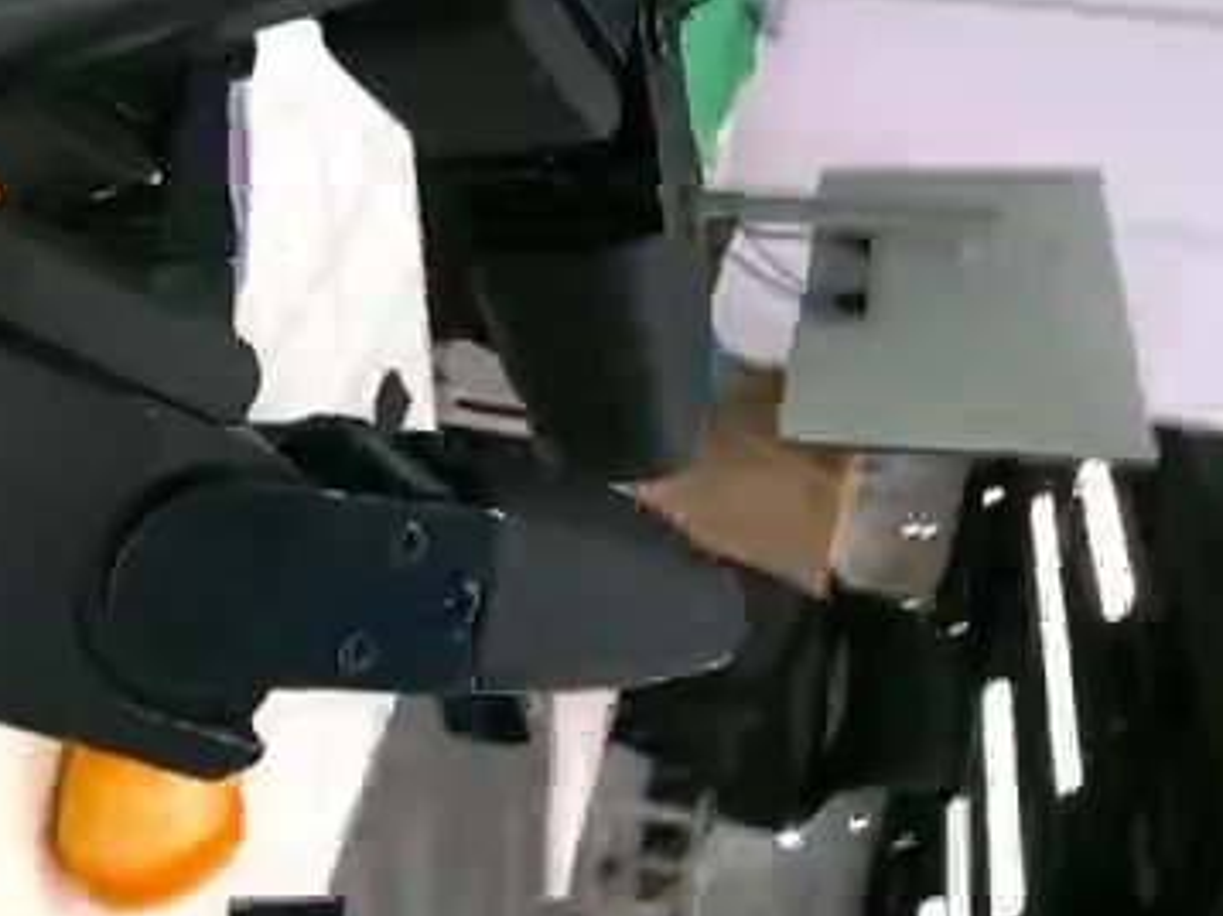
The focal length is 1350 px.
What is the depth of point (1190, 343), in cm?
210.2
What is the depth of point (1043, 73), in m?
1.946
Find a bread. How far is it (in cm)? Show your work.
Pixel: (148, 825)
Opposite edges: (49, 820), (234, 855)
Apparent span = sqrt((234 - 49)^2 + (855 - 820)^2) = 188 px
Actual span ≈ 5.6 cm
Depth = focal length * actual span / apparent span = 1350 * 5.6 / 188 = 40.2 cm
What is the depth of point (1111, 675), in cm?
478.1
